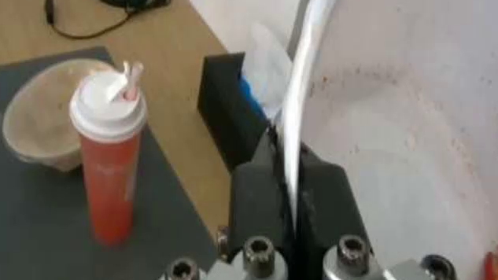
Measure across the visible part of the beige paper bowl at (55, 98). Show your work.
True span ≈ 18.3 cm
Edge pixels: (34, 163), (69, 59)
Span in the image = √((69 - 34)² + (163 - 59)²) = 110 px
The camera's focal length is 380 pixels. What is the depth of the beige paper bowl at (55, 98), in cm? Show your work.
Depth = focal length · true span / span in the image = 380 · 18.3 / 110 = 63.2 cm
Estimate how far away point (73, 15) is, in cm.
88.4
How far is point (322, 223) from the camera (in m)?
0.10
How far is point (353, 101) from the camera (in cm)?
19.5
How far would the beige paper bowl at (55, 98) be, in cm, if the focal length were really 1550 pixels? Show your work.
Depth = focal length · true span / span in the image = 1550 · 18.3 / 110 = 257.9 cm
